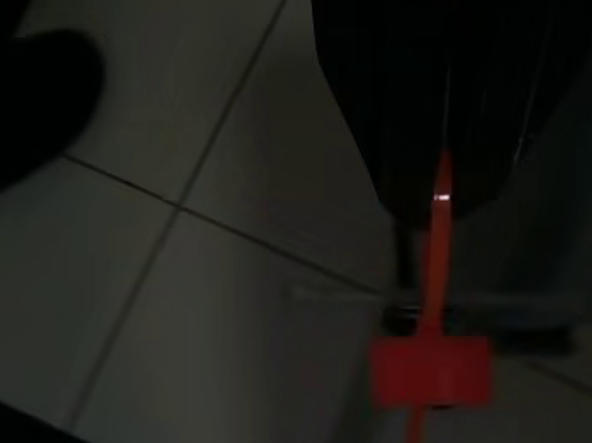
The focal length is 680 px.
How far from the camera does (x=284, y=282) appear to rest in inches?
26.51

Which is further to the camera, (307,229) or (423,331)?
(307,229)

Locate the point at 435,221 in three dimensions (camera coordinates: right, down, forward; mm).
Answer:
(19, 0, 90)

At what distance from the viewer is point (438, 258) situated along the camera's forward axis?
0.10m

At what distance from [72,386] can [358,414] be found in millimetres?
286

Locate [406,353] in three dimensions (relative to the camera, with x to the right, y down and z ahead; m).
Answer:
(0.020, 0.024, 0.118)

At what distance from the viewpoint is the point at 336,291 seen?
0.66 m

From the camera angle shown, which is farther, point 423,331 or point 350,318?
point 350,318

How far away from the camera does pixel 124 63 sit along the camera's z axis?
755 mm

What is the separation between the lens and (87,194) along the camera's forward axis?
72.5 cm

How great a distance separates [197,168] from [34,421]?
0.30m

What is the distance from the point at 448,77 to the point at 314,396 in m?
0.60

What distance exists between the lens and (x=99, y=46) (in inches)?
30.10

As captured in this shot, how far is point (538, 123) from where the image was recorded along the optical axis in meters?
0.08

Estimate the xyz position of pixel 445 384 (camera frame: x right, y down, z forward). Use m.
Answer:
(0.026, 0.029, 0.115)

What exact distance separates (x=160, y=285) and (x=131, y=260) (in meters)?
0.04

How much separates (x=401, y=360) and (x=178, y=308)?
0.58m

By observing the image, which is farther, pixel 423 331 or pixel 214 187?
pixel 214 187

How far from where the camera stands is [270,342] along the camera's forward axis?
2.172 ft

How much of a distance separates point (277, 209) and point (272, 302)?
9.5cm

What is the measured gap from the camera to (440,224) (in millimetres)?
90
